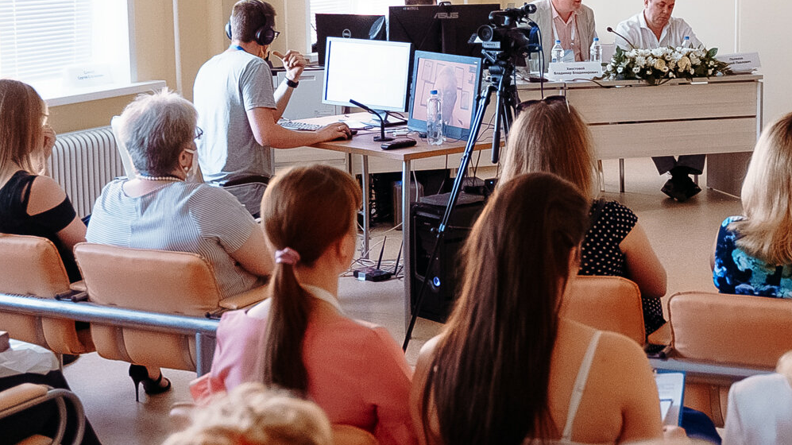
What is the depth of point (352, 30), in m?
7.660
